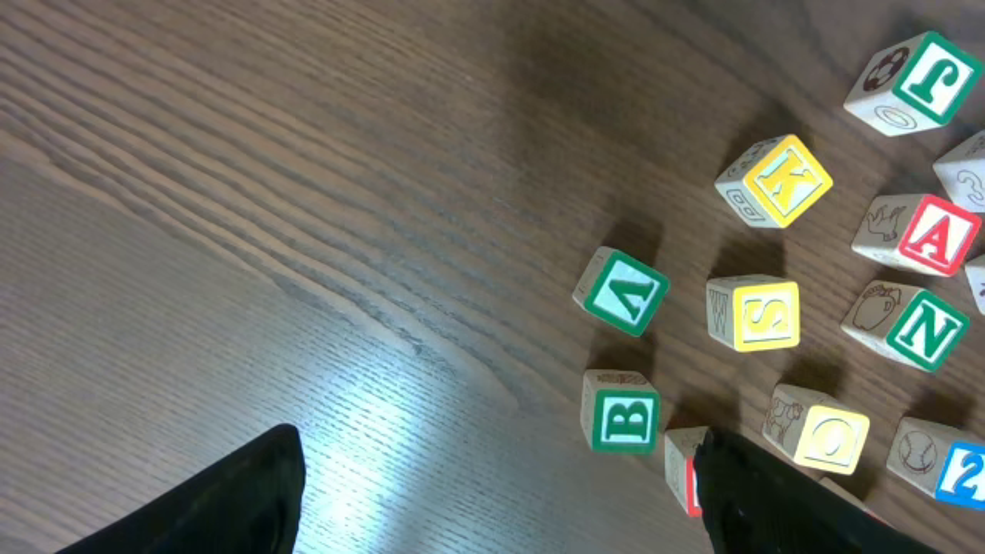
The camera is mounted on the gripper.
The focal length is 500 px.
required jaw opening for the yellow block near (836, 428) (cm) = 3.0
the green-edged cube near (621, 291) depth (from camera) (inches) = 8.8
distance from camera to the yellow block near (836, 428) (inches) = 9.1
